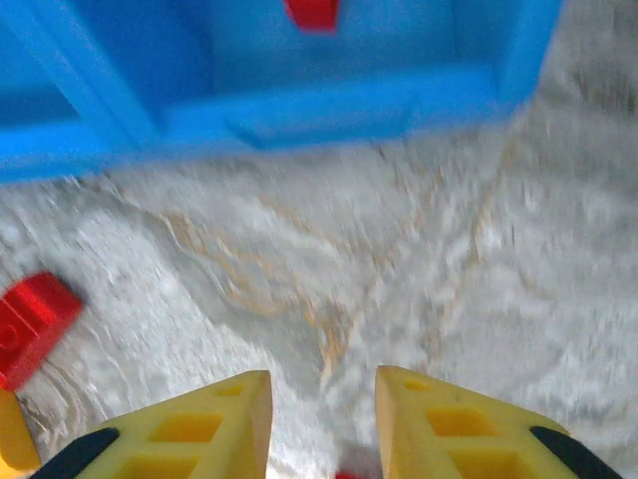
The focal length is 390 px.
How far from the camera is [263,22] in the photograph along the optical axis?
8.03 inches

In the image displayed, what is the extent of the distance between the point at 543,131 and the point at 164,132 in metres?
0.172

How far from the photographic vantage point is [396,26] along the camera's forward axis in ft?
0.635

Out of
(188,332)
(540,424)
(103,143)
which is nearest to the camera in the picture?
(540,424)

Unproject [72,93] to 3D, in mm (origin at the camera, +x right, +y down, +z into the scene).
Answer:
(-87, -52, 135)

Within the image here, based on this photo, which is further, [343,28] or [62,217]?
[62,217]

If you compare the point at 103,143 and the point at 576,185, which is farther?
the point at 576,185

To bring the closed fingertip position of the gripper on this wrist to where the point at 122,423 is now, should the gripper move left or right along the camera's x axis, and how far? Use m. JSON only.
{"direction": "left", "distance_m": 0.035}

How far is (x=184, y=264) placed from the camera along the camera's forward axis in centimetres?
21.3

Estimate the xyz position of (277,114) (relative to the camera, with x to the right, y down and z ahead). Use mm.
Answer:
(-16, -48, 147)

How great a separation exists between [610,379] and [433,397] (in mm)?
159

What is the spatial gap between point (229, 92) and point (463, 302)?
0.162 meters

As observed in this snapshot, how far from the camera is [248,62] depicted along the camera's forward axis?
0.205 metres

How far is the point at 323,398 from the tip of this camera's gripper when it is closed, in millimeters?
116

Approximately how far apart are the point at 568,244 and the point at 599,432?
3.47 inches

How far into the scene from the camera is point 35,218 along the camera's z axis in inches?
8.98

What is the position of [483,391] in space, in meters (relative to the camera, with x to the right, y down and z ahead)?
(0.079, 0.074, 0.187)

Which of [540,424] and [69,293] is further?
[69,293]

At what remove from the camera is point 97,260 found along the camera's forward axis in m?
0.221

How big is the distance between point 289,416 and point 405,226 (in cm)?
11.5

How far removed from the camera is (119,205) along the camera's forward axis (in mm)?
220

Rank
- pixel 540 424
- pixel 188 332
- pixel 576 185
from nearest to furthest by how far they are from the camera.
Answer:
1. pixel 540 424
2. pixel 576 185
3. pixel 188 332

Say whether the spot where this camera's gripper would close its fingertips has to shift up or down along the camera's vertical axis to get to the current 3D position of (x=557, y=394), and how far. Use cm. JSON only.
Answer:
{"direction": "down", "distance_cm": 3.8}

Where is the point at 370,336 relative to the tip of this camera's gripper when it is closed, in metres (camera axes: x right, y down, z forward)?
(0.024, 0.013, 0.103)

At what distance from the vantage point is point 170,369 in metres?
0.213

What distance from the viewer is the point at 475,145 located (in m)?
0.190

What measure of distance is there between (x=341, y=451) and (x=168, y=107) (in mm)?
182
